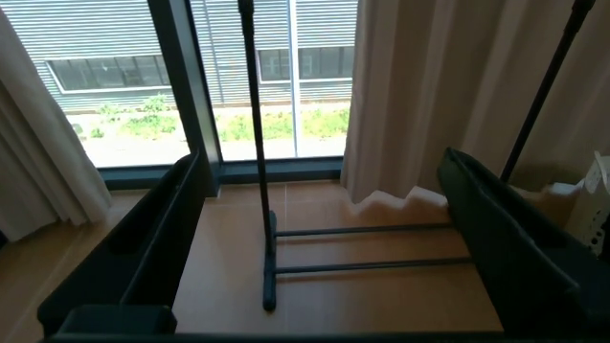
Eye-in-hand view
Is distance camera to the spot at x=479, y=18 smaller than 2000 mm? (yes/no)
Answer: Yes.
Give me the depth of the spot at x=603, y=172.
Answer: 974 mm from the camera.
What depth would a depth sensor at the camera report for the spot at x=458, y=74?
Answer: It's about 1088 mm away.
